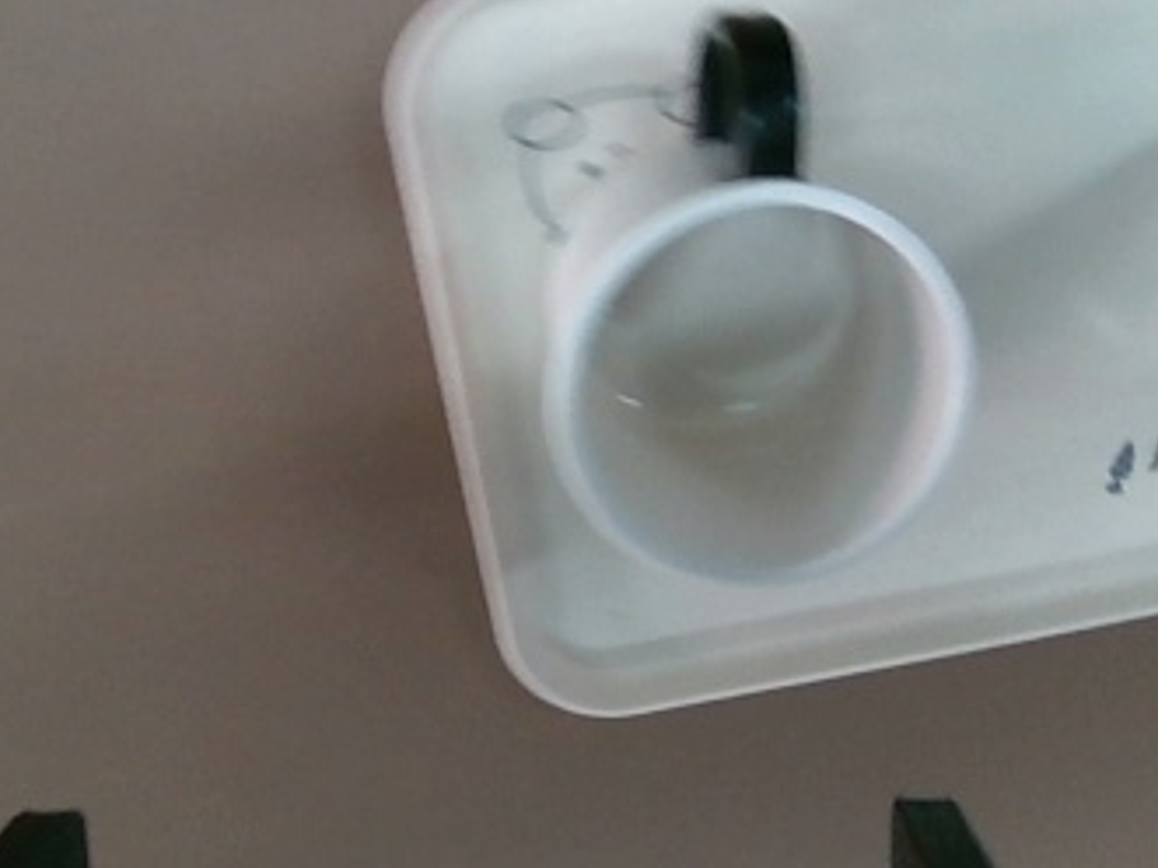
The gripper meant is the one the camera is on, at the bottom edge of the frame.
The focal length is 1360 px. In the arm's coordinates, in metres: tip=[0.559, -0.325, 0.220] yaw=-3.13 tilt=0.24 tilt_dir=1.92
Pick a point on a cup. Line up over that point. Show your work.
Cup: at (757, 390)
Spot straight below the gripper: (479, 297)
Gap right in the picture ≈ 0.079 m
Gap up in the picture ≈ -0.032 m
Picture right, in the arm's axes = (cos(yaw), sin(yaw)) = (cos(-3.13), sin(-3.13)) = (-1.000, -0.012)
Picture up, in the arm's axes = (-sin(yaw), cos(yaw)) = (0.012, -1.000)
Move = gap right · picture right + gap up · picture up = 0.079 · (-1.000, -0.012) + (-0.032) · (0.012, -1.000) = (-0.079, 0.031) m
New position = tip + move = (0.559, -0.325) + (-0.079, 0.031) = (0.480, -0.294) m
Length of the move = √((-0.079)² + 0.031²) = 0.085 m
Lined up before moving (within 0.02 m)? 0.085 ≥ 0.02, so no
